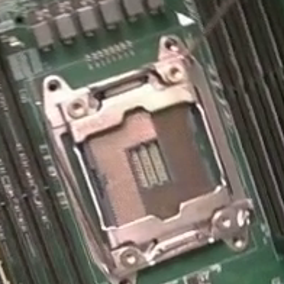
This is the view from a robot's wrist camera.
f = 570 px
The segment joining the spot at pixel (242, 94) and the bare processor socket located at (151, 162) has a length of 5.1 centimeters.
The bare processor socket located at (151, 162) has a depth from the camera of 26.1 centimeters.
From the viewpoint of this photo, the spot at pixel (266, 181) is 27.3 centimeters away.
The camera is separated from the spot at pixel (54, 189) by 24.6 centimeters.
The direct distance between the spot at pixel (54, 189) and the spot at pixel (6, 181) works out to 2.1 centimeters.
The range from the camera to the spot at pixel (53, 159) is 25.1 centimeters.
